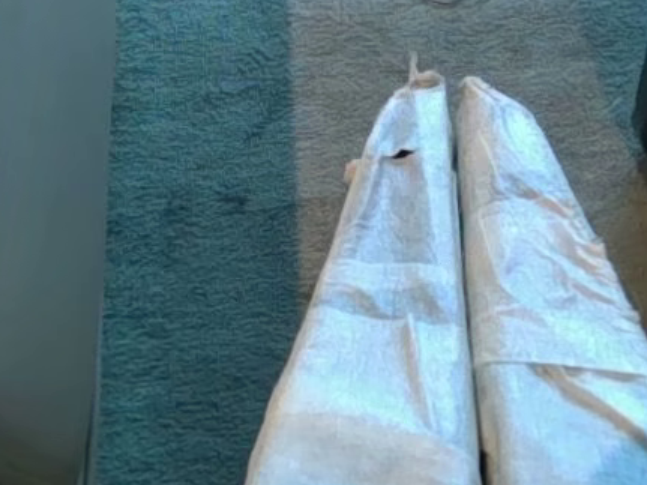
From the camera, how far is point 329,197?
2.693 ft

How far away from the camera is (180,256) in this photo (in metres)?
0.805

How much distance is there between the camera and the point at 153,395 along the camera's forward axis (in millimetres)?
759

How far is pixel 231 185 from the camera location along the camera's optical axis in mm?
828

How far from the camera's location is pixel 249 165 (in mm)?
835

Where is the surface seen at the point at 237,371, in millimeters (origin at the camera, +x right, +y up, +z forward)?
(-65, -98, 763)

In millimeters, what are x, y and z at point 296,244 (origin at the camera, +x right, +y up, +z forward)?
(-22, 0, 803)

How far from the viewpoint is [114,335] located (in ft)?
2.547

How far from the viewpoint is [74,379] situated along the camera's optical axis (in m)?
0.494

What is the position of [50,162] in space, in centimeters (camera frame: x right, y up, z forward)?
(-13.2, 3.9, 47.3)

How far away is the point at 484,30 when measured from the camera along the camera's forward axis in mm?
881

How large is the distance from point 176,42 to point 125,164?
13.0 centimetres

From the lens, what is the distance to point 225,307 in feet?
2.576

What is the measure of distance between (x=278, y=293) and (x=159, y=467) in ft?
0.521
